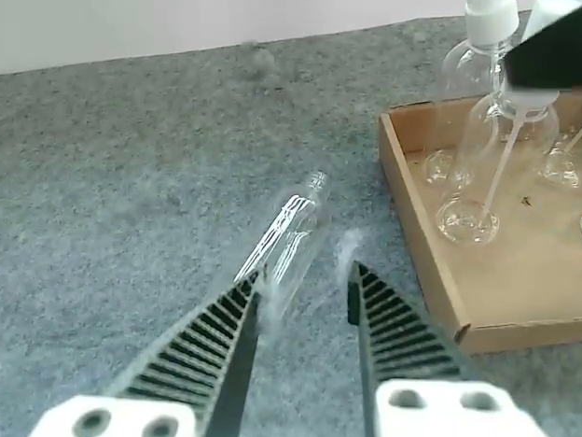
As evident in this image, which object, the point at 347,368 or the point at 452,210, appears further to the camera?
the point at 452,210

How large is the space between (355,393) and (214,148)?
0.687 feet

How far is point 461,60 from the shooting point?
0.22 metres

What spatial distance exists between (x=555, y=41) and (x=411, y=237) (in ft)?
0.50

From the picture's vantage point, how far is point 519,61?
12.4 cm

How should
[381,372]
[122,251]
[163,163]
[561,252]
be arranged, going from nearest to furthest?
[381,372] < [561,252] < [122,251] < [163,163]

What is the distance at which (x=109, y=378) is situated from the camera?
234mm

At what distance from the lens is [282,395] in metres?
0.22

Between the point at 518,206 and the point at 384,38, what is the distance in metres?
0.21

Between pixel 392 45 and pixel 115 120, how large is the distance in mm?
261

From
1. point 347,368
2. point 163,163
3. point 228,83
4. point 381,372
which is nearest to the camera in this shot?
point 381,372

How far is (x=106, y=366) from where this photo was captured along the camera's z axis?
0.783 feet

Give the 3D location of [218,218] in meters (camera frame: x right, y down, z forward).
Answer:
(-0.051, 0.000, 0.294)

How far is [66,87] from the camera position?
1.325 ft

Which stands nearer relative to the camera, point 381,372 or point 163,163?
point 381,372

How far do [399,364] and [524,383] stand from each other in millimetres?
167

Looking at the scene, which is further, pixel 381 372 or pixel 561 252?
pixel 561 252

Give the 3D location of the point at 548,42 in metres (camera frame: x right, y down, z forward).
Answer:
(0.068, -0.046, 0.111)

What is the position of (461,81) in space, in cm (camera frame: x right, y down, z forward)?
(9.1, -7.3, 22.6)

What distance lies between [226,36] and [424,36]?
19.0 cm

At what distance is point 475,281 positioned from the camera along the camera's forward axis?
24.7cm

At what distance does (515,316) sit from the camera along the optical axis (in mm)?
233

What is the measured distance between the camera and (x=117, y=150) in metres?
0.34
